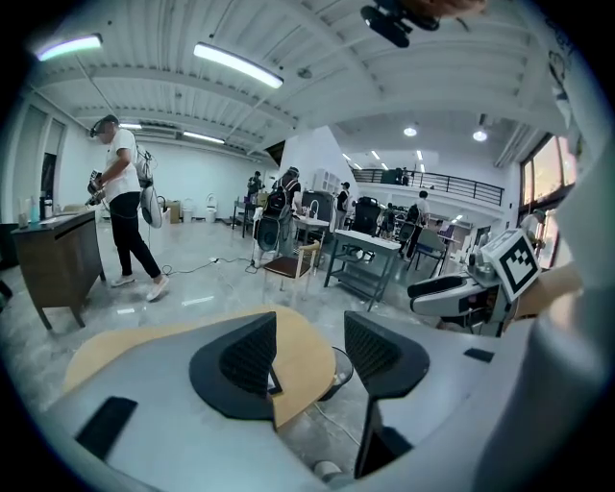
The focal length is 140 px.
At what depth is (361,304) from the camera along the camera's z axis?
5.318ft

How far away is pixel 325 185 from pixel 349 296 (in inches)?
131.21

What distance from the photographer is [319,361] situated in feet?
1.43

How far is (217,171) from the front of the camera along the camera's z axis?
4211 mm

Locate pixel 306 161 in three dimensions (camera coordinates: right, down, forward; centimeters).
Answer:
(-10.2, -166.6, 270.0)

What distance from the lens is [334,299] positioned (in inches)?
64.95

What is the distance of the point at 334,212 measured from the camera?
3016 mm

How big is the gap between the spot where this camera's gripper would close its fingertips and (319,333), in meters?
0.58

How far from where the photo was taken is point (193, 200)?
3926mm

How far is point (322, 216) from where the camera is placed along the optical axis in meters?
2.70

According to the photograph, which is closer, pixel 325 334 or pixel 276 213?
pixel 325 334

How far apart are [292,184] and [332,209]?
1.21 m

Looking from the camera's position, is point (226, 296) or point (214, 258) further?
point (214, 258)

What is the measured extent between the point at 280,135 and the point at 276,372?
4.20 meters

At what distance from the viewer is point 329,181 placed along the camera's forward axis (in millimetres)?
4147

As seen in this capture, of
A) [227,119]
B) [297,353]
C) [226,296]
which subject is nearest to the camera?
[297,353]

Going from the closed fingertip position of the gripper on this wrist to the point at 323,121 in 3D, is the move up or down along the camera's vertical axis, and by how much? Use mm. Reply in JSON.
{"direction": "up", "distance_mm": 2314}

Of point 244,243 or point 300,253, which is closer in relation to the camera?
point 300,253

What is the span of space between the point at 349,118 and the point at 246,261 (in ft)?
9.47

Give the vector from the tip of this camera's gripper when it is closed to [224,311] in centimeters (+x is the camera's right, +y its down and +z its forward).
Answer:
(-76.3, 54.1, 97.0)

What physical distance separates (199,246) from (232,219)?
9.441 feet

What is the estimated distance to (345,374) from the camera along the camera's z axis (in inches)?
22.82

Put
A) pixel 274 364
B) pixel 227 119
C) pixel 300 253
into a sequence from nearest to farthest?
pixel 274 364 < pixel 300 253 < pixel 227 119

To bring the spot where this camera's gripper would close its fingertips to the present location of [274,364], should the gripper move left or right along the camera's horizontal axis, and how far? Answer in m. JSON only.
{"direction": "left", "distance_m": 0.131}

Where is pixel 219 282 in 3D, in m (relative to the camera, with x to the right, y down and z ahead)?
(-1.035, 0.445, 1.445)

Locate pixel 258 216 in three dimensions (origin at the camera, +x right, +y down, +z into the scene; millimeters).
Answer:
(-994, -518, 2639)

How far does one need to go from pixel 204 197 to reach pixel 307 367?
220.96 inches
